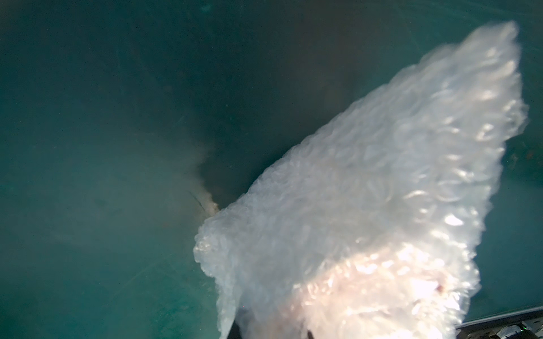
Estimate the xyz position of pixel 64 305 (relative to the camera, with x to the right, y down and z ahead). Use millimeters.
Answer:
(-176, 106, 162)

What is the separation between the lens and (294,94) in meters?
0.114

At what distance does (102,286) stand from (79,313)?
42mm

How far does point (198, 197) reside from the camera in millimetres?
134

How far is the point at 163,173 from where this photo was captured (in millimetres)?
122

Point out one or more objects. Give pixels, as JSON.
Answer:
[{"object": "bubble wrap", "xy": [366, 175]}]

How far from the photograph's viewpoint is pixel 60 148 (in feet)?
0.351

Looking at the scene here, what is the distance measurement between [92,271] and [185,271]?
0.224 feet

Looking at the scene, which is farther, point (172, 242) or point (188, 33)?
point (172, 242)

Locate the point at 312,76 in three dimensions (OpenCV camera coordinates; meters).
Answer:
(0.025, -0.053, 0.111)

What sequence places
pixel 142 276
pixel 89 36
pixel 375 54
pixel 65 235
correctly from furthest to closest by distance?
pixel 142 276
pixel 65 235
pixel 375 54
pixel 89 36

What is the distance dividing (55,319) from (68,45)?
217 mm

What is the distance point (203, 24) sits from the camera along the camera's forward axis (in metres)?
0.093

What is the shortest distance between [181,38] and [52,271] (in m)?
0.187

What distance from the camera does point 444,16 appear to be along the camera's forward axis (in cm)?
10.7

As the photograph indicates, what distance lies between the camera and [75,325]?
0.175m

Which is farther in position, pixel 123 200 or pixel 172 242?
pixel 172 242

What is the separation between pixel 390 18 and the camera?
0.104 m
